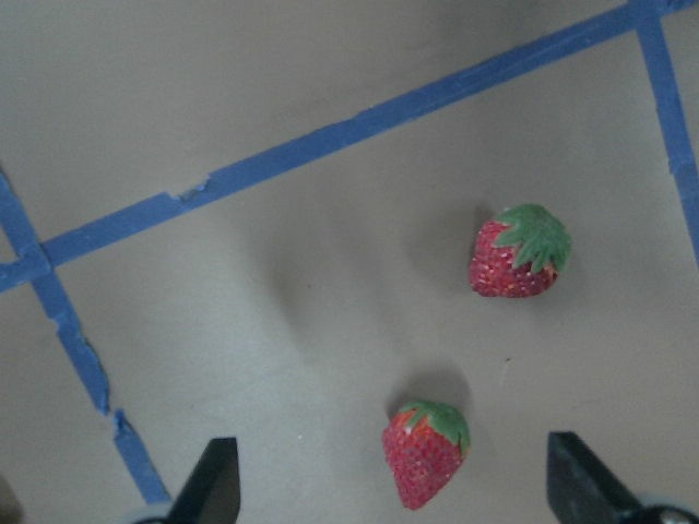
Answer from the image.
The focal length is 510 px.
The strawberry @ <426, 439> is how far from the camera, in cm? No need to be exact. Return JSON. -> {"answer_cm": 18}
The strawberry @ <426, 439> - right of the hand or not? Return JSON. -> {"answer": true}
